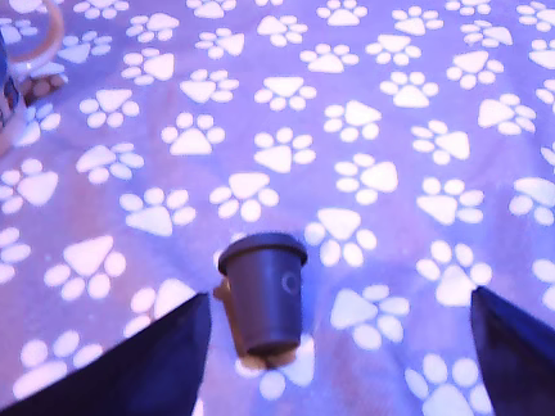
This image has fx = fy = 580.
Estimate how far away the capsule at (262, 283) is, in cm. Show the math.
Actual size ≈ 4.6 cm
Opposite edges: (262, 233), (262, 356)
Apparent size = 356 - 233 = 123 px
Distance from the camera = focal length * actual size / apparent size = 580 * 4.6 / 123 = 21.7 cm
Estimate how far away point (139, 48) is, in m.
0.358
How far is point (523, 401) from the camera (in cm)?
9.9
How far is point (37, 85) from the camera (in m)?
0.330
